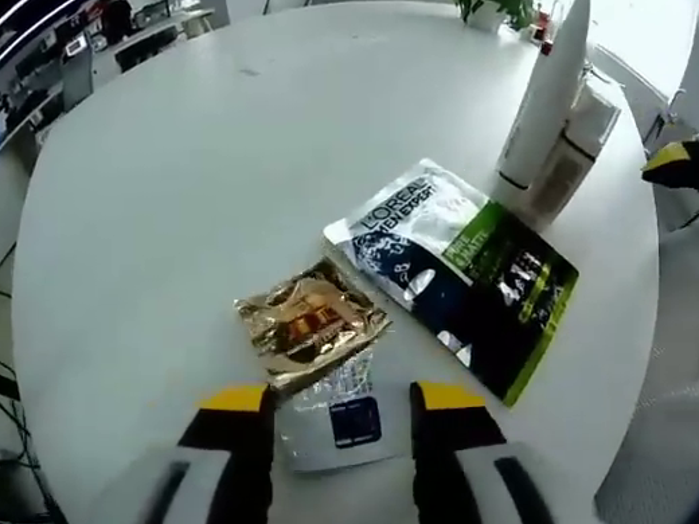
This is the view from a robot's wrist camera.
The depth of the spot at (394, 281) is sixteen centimetres.
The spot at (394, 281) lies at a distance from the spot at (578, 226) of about nineteen centimetres.
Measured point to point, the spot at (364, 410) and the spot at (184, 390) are ten centimetres apart.
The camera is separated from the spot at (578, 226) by nineteen centimetres.
